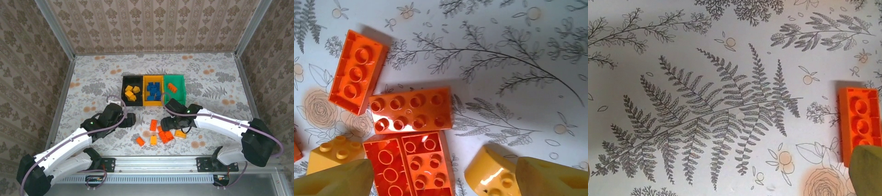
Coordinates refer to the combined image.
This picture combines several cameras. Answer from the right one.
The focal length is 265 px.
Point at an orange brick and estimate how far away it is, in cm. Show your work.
Position in the image: (859, 123)
Endpoints: (840, 127), (881, 124)
Apparent size = sqrt((881 - 840)**2 + (127 - 124)**2) = 41 px
Real size ~ 3.4 cm
Distance = focal length * real size / apparent size = 265 * 3.4 / 41 = 22.0 cm
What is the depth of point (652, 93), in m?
0.19
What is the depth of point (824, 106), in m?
0.22
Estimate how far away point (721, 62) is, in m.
0.21
